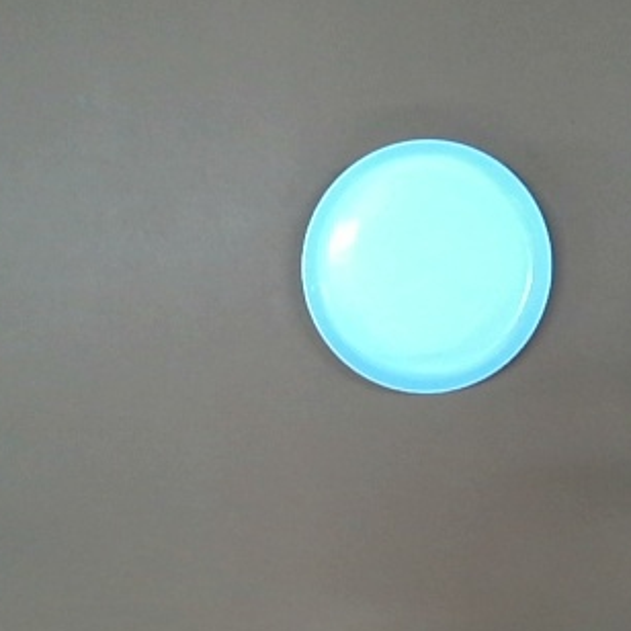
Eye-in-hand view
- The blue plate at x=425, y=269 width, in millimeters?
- around 185 mm
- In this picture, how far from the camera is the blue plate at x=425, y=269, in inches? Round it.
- around 24 in
